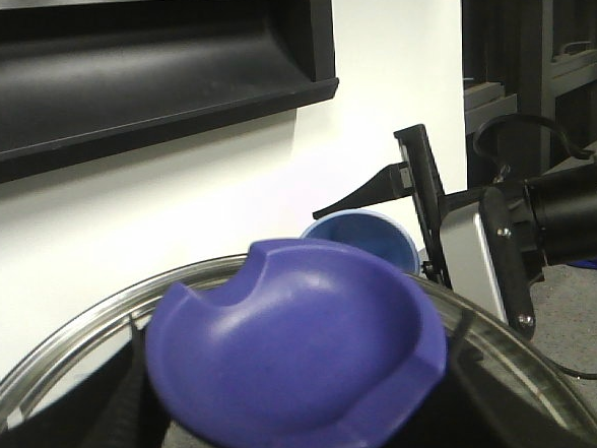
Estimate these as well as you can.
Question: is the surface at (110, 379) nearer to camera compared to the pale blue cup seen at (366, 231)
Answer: Yes.

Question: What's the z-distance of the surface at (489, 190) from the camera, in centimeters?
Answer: 24.6cm.

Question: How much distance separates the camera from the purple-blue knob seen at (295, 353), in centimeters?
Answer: Its depth is about 10.0cm.

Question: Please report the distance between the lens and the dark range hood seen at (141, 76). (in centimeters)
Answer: 44.0cm from the camera.

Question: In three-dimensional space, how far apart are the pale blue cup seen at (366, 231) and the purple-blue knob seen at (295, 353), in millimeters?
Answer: Around 240mm, point to point.

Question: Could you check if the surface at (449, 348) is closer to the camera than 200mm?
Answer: Yes.

